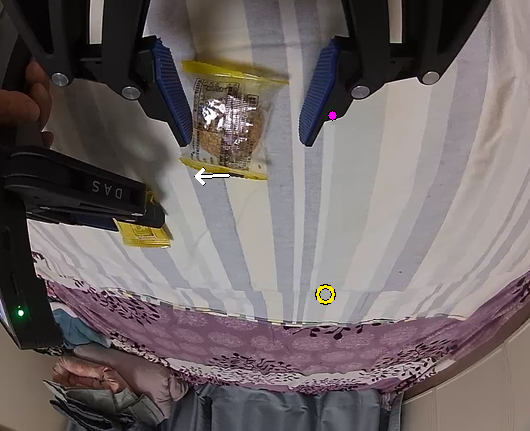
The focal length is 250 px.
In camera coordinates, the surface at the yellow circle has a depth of 38.0 cm.
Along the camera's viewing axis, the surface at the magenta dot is 9.0 cm out.
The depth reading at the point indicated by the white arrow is 17.8 cm.
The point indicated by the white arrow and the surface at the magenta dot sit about 11.7 cm from each other.
